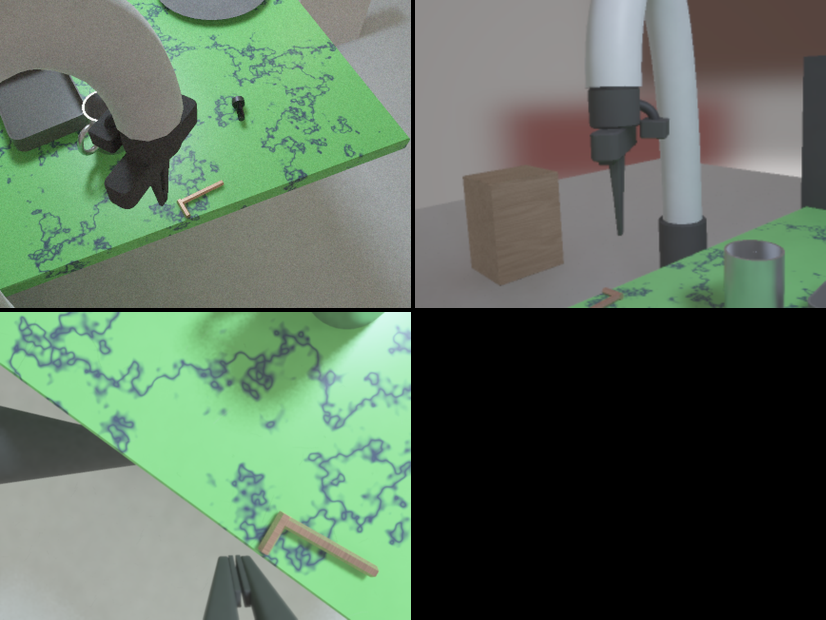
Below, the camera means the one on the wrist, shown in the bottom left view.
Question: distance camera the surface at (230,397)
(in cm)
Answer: Close to 20.1 centimetres.

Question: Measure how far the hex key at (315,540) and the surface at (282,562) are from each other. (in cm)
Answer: My estimate is 2.9 centimetres.

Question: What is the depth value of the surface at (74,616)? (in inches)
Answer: It's 44.7 inches away.

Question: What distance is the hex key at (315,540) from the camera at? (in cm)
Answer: It's about 19.6 centimetres away.

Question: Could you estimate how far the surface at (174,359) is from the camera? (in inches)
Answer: It's 7.9 inches away.

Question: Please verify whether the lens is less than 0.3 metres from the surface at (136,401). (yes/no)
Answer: Yes.

